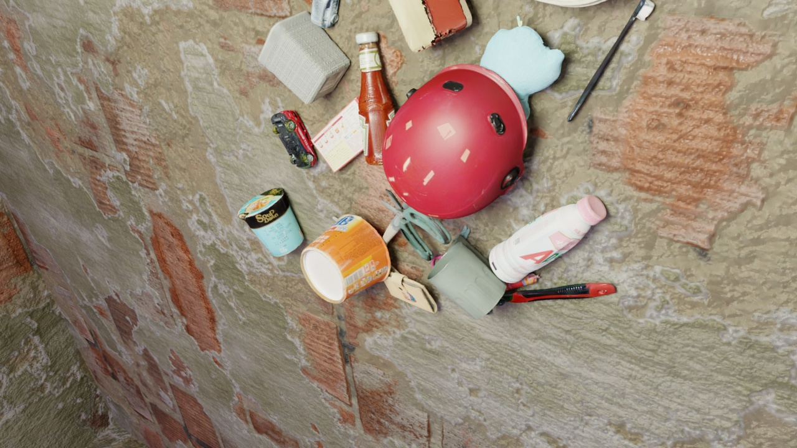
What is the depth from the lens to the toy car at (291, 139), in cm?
108.8
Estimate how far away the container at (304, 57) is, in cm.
94.8
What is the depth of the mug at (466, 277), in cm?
94.5
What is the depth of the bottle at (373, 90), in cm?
91.4
